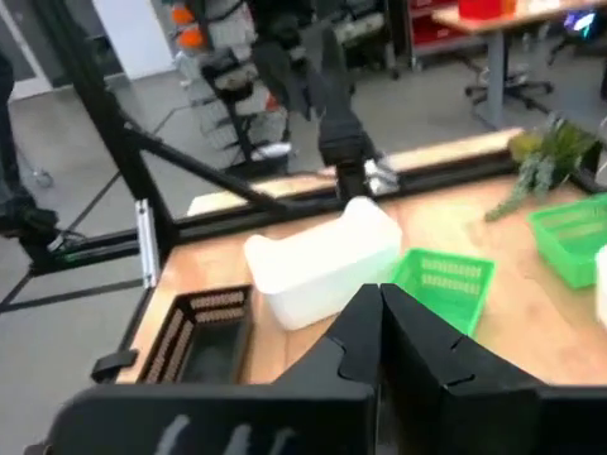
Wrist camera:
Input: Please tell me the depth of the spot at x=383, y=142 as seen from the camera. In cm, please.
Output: 292.0 cm or so.
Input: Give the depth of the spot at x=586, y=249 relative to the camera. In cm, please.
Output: Somewhere near 51.3 cm.
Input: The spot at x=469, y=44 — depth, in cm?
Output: Somewhere near 393.8 cm.
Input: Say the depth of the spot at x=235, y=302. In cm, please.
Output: Looks like 56.5 cm.
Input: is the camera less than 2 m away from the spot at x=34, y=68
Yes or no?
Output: no
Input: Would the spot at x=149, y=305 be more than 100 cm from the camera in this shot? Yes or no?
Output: no
